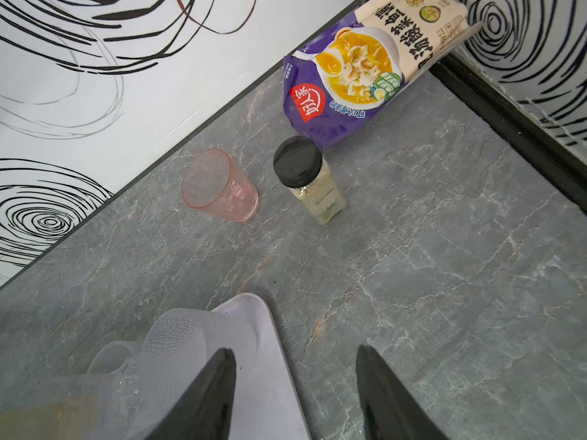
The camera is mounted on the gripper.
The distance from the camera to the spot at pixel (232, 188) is twenty-eight centimetres.
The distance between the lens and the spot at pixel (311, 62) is thirty-six centimetres.
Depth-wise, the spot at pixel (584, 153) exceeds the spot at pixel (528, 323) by five centimetres.
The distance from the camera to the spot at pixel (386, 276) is twenty-five centimetres.
